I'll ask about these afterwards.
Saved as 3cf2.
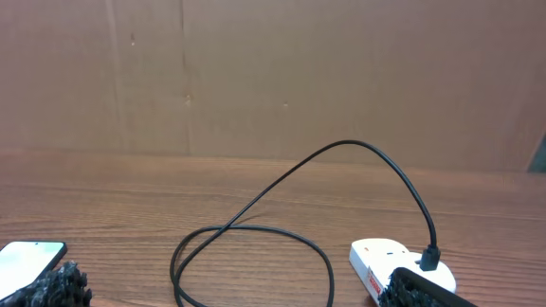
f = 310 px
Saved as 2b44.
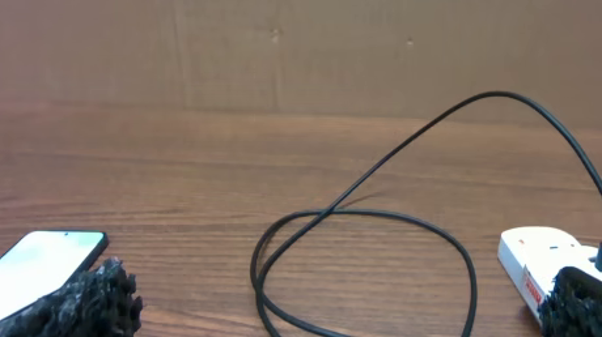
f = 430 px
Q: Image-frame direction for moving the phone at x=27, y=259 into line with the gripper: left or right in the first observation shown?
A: right
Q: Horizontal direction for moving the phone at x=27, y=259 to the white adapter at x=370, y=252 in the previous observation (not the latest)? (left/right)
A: right
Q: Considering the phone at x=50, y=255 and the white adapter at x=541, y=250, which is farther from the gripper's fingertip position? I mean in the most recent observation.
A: the phone
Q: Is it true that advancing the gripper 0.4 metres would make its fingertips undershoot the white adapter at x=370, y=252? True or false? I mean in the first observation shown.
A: false
